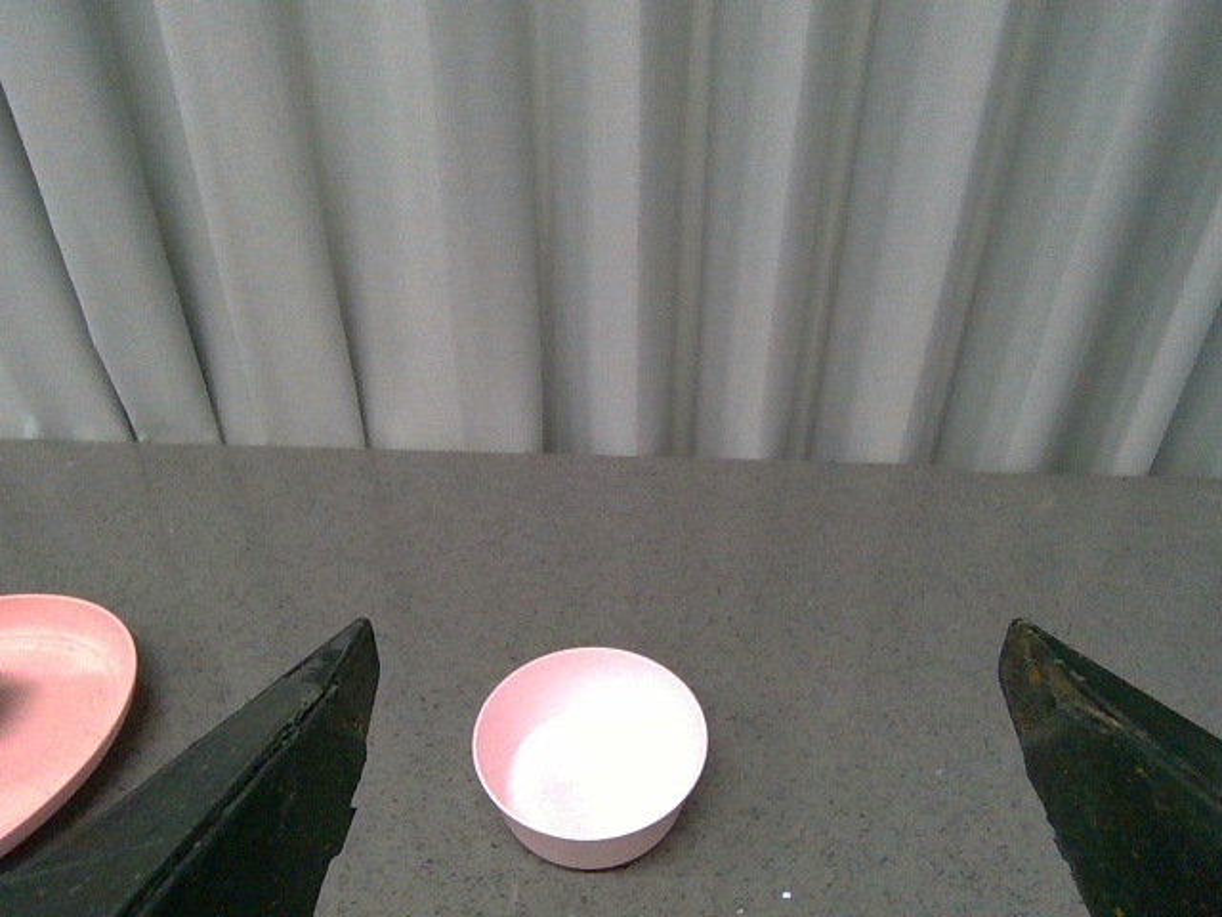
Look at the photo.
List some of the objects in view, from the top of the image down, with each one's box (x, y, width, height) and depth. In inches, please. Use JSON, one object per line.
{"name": "gray curtain", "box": [0, 0, 1222, 476], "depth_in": 25.1}
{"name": "pink plate", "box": [0, 594, 136, 262], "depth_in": 18.9}
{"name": "pink bowl", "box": [474, 648, 234, 221], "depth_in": 17.0}

